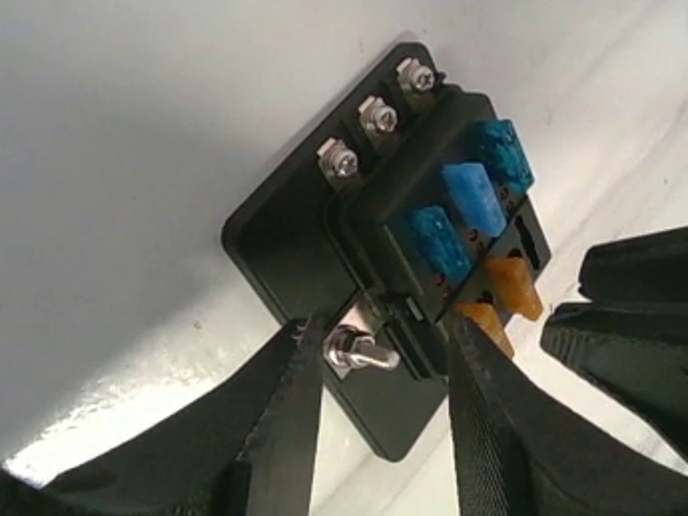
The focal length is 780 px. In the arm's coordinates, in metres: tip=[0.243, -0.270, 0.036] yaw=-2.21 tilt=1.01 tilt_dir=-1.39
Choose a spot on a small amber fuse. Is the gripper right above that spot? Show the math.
Small amber fuse: pixel (511, 273)
Where the gripper would land: (301, 310)
Gap right in the picture ~ 0.043 m
Gap up in the picture ~ 0.002 m
Picture right, in the arm's axes = (cos(yaw), sin(yaw)) = (cos(-2.21), sin(-2.21)) = (-0.597, -0.803)
Picture up, in the arm's axes = (-sin(yaw), cos(yaw)) = (0.803, -0.597)
Move = gap right * picture right + gap up * picture up = 0.043 * (-0.597, -0.803) + 0.002 * (0.803, -0.597) = (-0.024, -0.036) m
Goal = tip + move = (0.243, -0.270) + (-0.024, -0.036) = (0.219, -0.306) m
Distance to move = sqrt((-0.024)**2 + (-0.036)**2) = 0.043 m
Lined up (within 0.02 m)? 0.043 >= 0.02, so no
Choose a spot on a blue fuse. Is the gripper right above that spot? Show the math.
Blue fuse: pixel (471, 190)
Where the gripper would land: (301, 310)
Gap right in the picture ~ 0.026 m
Gap up in the picture ~ 0.023 m
Picture right, in the arm's axes = (cos(yaw), sin(yaw)) = (cos(-2.21), sin(-2.21)) = (-0.597, -0.803)
Picture up, in the arm's axes = (-sin(yaw), cos(yaw)) = (0.803, -0.597)
Move = gap right * picture right + gap up * picture up = 0.026 * (-0.597, -0.803) + 0.023 * (0.803, -0.597) = (0.003, -0.035) m
Goal = tip + move = (0.243, -0.270) + (0.003, -0.035) = (0.246, -0.305) m
Distance to move = sqrt(0.003**2 + (-0.035)**2) = 0.035 m
Lined up (within 0.02 m)? 0.035 >= 0.02, so no
